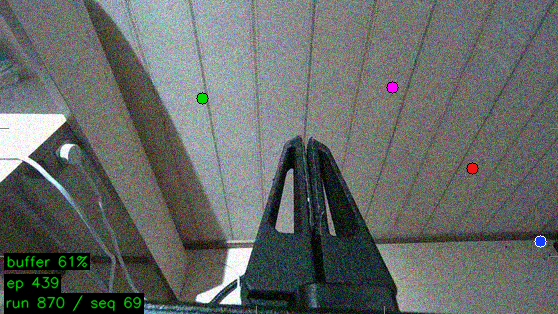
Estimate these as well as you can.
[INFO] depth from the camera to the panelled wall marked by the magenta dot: 631 mm
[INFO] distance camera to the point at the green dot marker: 688 mm
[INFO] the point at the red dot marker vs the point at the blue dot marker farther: the point at the blue dot marker
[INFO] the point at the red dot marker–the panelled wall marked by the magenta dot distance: 349 mm
